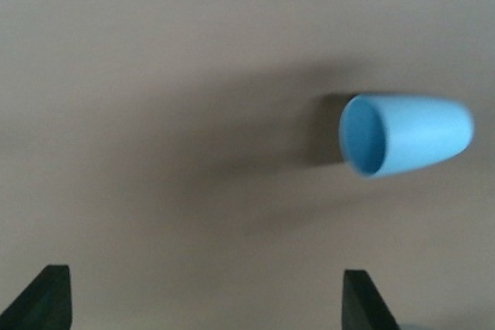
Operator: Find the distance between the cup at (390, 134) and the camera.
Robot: Roughly 0.400 m from the viewpoint.
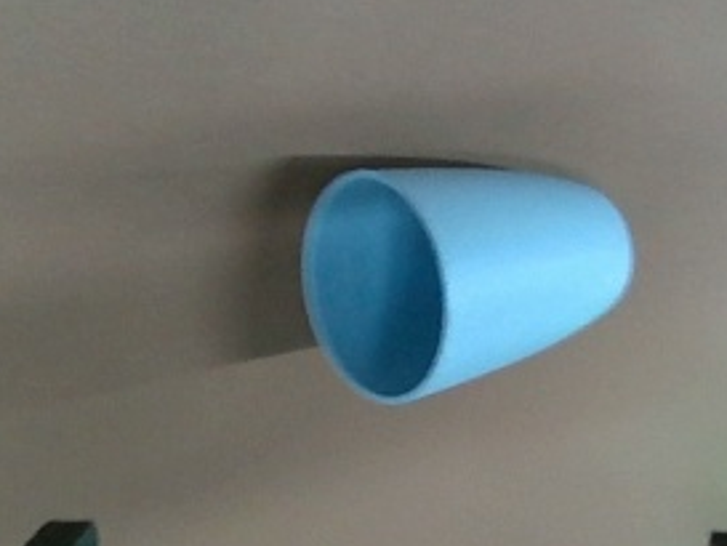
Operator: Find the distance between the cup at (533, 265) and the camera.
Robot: Roughly 0.339 m from the viewpoint.
